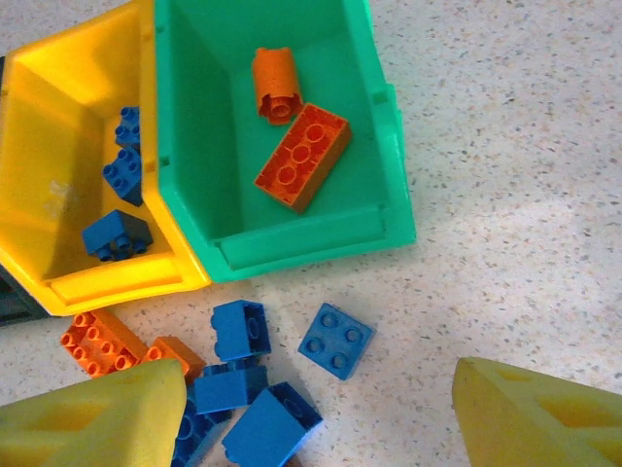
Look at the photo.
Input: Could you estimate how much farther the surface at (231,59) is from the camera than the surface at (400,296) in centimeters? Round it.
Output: ~6 cm
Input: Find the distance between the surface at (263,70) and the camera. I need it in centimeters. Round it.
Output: ~25 cm
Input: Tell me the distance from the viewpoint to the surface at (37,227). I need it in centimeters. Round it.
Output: ~24 cm
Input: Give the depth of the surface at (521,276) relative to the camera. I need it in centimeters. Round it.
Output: ~21 cm
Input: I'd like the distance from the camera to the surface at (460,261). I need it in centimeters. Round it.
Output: ~22 cm
